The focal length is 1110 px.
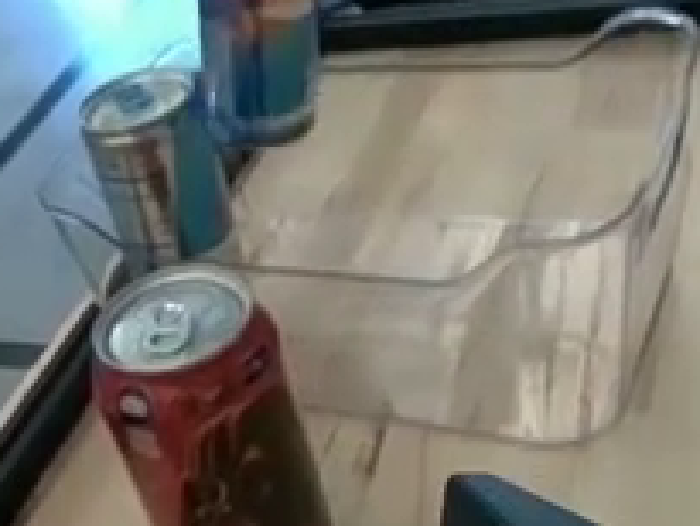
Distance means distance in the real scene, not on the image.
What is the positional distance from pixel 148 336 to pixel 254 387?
0.04 m

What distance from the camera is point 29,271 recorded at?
2159mm

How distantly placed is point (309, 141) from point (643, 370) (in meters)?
0.28

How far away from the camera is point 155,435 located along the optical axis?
0.35 m

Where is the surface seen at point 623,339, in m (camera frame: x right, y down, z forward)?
(0.112, 0.034, 0.501)

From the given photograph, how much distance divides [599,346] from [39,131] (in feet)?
7.68

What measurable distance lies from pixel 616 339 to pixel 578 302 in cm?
3.1

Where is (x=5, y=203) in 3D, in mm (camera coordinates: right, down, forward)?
(-771, -137, 2401)

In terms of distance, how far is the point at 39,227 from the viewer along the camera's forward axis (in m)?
2.29

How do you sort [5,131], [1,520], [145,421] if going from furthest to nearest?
[5,131] > [1,520] > [145,421]

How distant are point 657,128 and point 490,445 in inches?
9.47

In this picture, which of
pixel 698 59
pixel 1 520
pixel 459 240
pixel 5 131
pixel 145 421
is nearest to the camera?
pixel 145 421

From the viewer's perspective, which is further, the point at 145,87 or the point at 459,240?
the point at 459,240

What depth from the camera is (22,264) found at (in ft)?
7.13

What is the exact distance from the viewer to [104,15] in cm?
314.7

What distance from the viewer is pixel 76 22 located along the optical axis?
10.312 feet

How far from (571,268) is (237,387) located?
0.24 m

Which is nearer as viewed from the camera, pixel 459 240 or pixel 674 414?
pixel 674 414

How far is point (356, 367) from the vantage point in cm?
51.6

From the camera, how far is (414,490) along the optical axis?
0.45 m

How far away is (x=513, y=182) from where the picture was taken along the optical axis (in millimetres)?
612

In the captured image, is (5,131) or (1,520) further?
(5,131)

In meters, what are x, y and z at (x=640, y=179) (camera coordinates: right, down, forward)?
(0.139, -0.040, 0.594)
